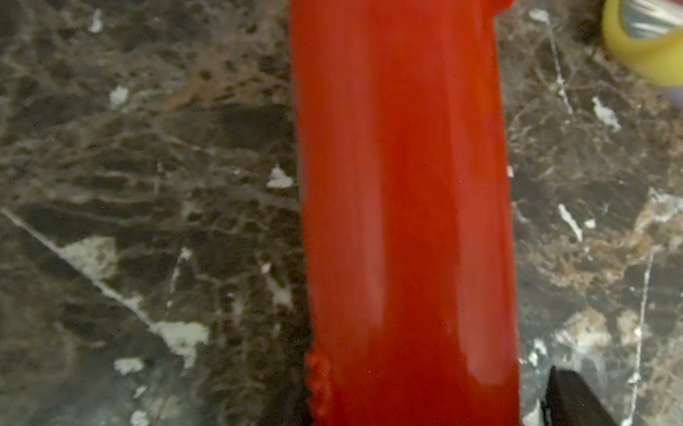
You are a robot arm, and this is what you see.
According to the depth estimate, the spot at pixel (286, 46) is 96 millimeters from the camera.
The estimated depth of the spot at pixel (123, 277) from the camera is 101 millimeters.
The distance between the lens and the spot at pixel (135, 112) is 97 millimeters.
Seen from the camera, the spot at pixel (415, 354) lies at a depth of 69 millimeters.
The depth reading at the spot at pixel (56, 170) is 97 millimeters.
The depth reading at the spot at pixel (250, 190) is 101 millimeters.
